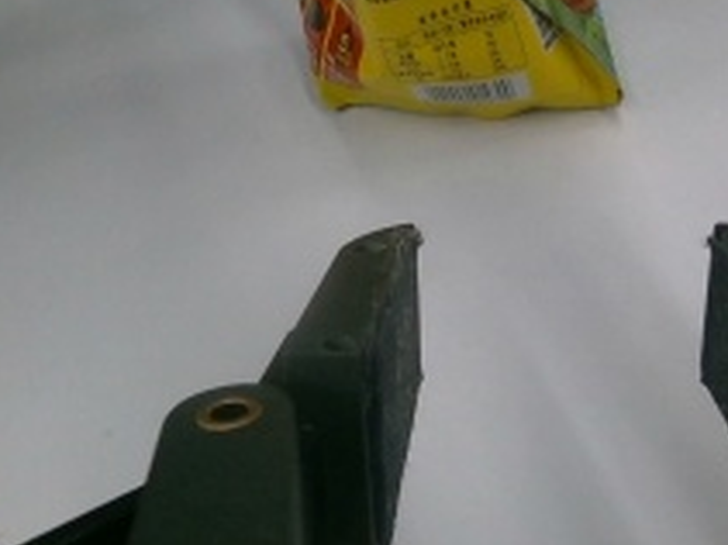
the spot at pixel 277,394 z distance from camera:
7.4 centimeters.
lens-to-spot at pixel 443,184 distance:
22.0 centimeters.
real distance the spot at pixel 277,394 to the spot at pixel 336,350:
0.7 centimeters.
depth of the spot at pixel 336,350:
7.6 centimeters.
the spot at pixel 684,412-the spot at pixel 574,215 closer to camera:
The spot at pixel 684,412.
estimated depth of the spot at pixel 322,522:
7.9 centimeters.
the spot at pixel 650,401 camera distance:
16.6 centimeters.
